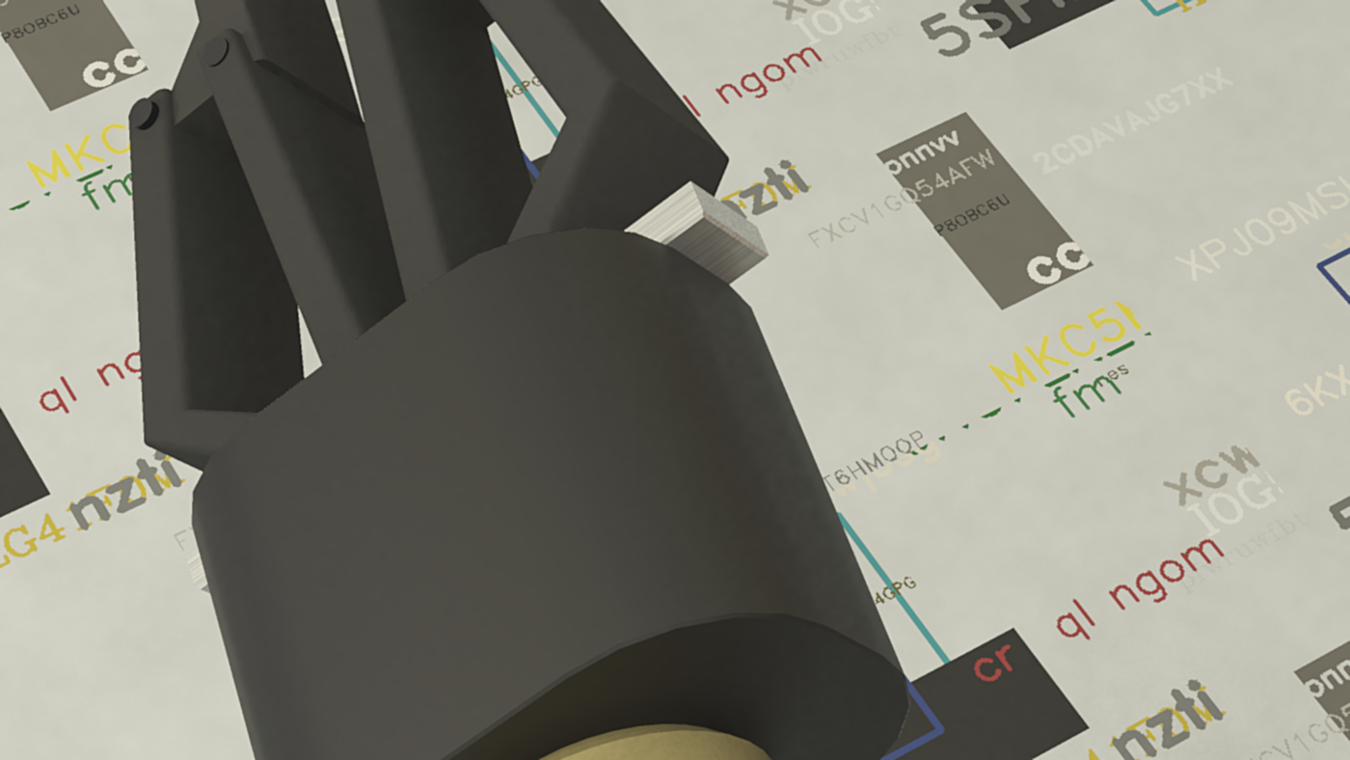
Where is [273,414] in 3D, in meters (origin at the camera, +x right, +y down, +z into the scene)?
(-0.051, 0.004, 0.403)

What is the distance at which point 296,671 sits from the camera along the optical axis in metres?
0.39

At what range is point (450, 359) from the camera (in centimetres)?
38.8

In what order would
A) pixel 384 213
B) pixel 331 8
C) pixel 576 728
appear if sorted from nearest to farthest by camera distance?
1. pixel 576 728
2. pixel 384 213
3. pixel 331 8

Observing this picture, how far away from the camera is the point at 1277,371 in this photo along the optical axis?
58.66 inches

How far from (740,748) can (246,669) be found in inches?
2.53

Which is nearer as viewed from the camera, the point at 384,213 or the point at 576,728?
the point at 576,728

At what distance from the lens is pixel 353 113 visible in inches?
18.50

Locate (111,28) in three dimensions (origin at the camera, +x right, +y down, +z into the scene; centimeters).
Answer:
(-28.2, -17.6, 159.8)

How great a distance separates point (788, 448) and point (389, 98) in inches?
3.11

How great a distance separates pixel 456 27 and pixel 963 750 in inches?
37.48

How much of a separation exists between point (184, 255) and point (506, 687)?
0.11 metres

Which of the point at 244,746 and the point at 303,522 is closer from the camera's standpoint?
the point at 303,522

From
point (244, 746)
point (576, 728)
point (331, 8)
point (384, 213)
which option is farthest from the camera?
point (331, 8)

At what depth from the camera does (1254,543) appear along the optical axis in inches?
56.52

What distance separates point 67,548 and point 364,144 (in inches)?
38.87

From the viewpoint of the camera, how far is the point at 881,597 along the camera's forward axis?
141.6 centimetres

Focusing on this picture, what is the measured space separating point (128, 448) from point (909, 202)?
39.1 centimetres

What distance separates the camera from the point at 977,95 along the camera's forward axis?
1.58m

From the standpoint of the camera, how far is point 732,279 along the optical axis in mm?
414

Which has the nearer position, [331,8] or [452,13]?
[452,13]

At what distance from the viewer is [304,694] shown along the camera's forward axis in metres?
0.38

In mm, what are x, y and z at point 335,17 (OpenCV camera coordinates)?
(-171, -182, 1604)
